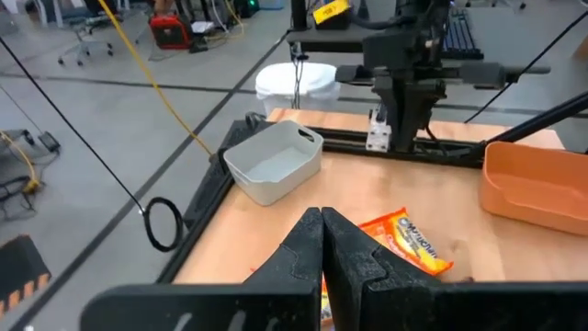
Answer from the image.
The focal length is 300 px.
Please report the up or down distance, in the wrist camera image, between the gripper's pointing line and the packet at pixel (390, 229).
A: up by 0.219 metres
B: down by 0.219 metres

B: down by 0.219 metres

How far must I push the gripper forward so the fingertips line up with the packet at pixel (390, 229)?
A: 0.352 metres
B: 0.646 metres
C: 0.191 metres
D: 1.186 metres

A: 0.352 metres

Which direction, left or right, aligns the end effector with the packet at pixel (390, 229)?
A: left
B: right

B: right

